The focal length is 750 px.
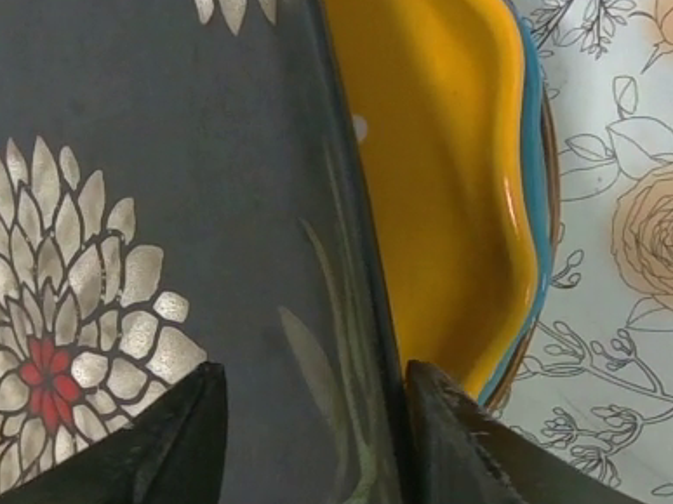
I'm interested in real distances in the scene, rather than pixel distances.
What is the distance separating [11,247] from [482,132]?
0.146m

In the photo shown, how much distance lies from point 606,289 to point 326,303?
9.4 centimetres

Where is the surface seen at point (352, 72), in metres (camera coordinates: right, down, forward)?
(0.003, -0.039, 0.168)

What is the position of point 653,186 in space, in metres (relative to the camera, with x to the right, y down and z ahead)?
(0.081, -0.017, 0.196)

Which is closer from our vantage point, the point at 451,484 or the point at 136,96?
the point at 451,484

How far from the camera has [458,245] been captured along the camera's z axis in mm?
161

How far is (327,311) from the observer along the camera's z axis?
0.477 feet

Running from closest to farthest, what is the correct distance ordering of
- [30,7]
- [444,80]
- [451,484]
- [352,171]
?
[451,484], [352,171], [444,80], [30,7]

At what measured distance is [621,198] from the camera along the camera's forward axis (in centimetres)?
20.0

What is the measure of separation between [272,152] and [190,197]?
1.17 inches

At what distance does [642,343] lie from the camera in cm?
20.0

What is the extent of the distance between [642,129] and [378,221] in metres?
0.077

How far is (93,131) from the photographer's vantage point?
0.627 feet

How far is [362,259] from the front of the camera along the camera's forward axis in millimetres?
137

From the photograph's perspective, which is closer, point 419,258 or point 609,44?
point 419,258

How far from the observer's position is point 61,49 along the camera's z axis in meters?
0.192

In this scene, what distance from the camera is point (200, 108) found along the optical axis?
0.164 m

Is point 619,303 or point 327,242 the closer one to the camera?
point 327,242

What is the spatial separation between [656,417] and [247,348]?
113mm

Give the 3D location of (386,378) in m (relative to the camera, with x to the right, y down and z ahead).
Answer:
(0.009, 0.023, 0.137)

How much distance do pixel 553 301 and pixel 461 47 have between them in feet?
0.278

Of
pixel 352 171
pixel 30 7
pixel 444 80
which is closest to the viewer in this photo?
pixel 352 171

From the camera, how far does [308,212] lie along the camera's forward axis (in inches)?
5.76
